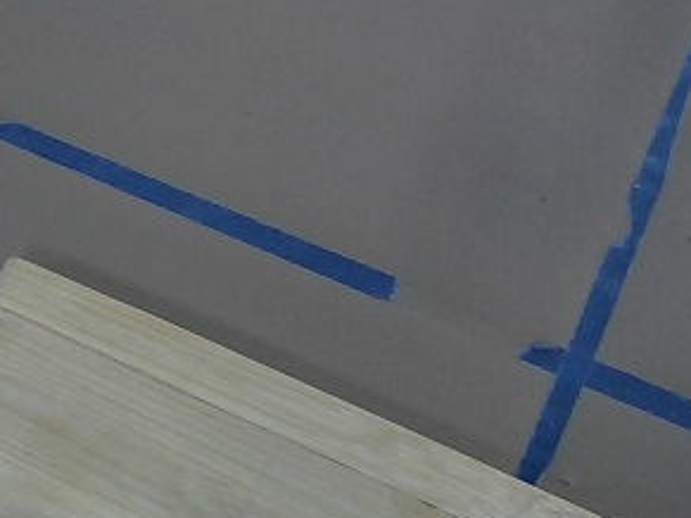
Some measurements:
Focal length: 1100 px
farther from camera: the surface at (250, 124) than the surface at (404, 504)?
Yep

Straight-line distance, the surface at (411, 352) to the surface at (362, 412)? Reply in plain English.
Close to 3.0 centimetres.

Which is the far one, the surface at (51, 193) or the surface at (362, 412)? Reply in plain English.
The more distant is the surface at (51, 193).

